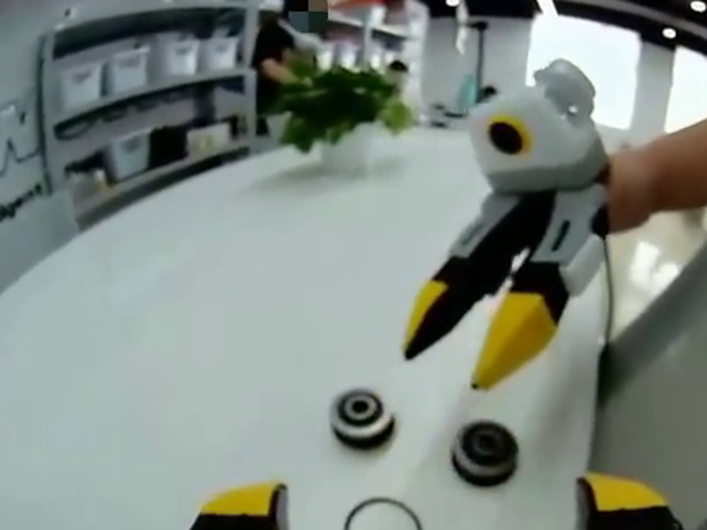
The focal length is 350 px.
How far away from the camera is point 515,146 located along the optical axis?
0.18 metres

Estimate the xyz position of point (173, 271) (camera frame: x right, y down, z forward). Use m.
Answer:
(-0.272, -0.001, 0.474)

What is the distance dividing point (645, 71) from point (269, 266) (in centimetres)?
576.5

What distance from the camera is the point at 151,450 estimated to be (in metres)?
0.21

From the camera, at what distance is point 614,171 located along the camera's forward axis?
18.3cm

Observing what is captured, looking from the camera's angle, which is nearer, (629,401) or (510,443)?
(510,443)

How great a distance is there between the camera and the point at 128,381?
279 mm

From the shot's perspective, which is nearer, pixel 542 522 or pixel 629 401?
pixel 542 522

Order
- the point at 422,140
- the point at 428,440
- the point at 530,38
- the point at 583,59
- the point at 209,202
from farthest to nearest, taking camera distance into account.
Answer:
the point at 530,38 → the point at 583,59 → the point at 422,140 → the point at 209,202 → the point at 428,440

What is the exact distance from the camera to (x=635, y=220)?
0.20 meters

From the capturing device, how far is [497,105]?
172mm

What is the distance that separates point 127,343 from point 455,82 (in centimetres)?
564.4

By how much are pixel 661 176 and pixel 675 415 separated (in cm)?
19.2

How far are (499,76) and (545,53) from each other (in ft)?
2.78

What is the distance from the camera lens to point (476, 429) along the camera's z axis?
188 millimetres

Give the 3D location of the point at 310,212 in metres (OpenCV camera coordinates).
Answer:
(-0.078, -0.095, 0.622)

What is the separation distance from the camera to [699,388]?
5.77 inches

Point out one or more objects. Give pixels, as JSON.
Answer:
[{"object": "rubber ring", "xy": [383, 502]}]
